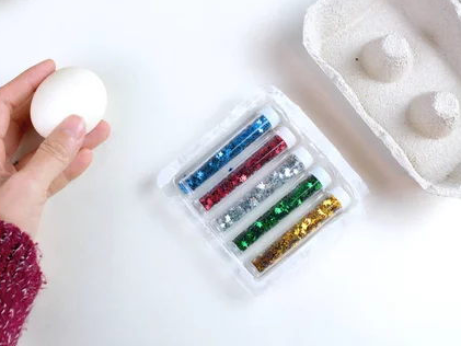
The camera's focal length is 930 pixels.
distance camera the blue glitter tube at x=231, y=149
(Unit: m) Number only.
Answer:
0.645
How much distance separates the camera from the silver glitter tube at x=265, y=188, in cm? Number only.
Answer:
64.0
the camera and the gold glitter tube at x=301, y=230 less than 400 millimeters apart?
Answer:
No
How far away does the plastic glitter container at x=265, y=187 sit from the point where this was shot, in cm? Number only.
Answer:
64.0
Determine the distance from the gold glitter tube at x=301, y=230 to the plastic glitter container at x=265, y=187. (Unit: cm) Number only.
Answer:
3.8
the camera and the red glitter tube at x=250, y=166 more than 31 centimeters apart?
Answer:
Yes
